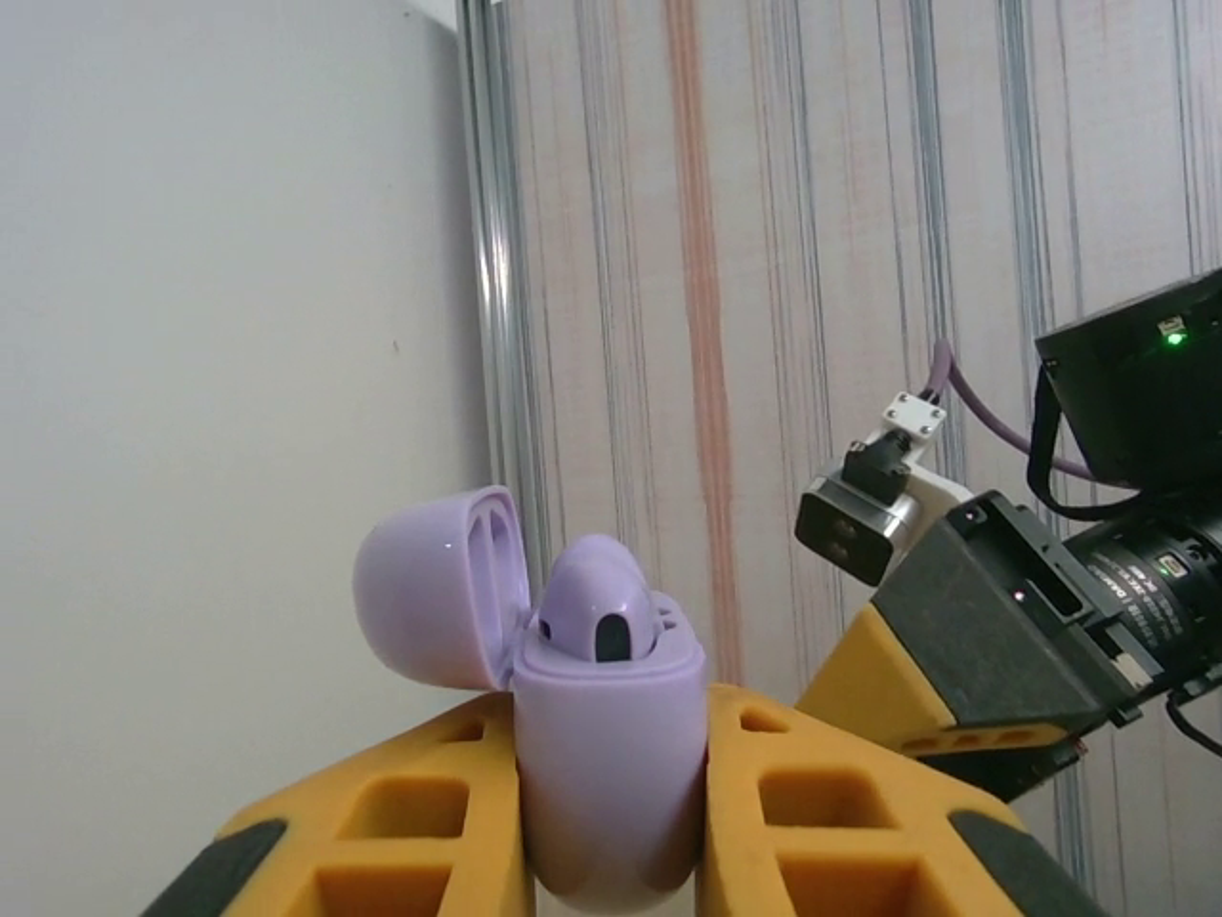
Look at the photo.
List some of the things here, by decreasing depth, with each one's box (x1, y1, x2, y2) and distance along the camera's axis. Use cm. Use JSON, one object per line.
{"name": "striped curtain", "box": [504, 0, 1222, 917], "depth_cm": 74.6}
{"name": "purple wireless earbud", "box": [353, 487, 706, 913], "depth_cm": 7.0}

